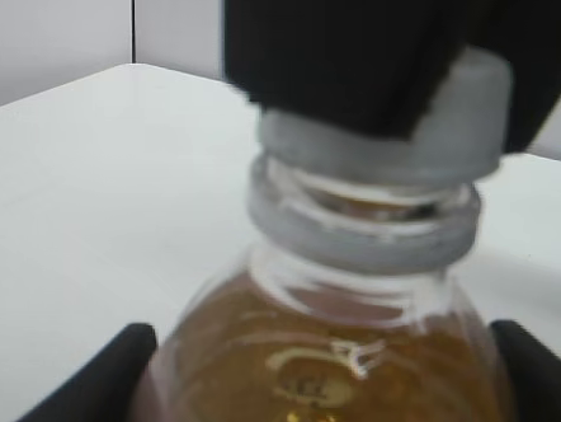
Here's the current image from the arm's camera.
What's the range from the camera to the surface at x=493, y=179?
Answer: ~21.3 inches
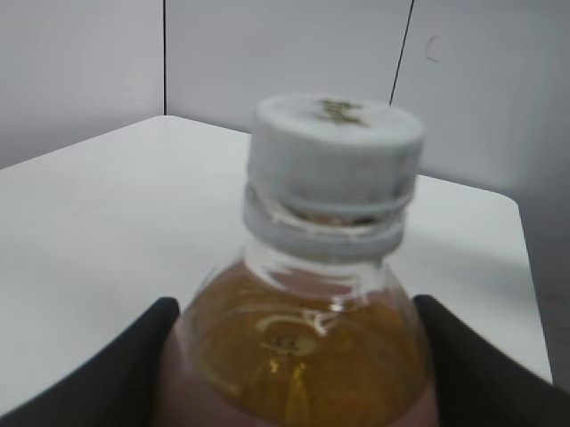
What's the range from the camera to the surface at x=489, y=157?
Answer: ~23.3 inches
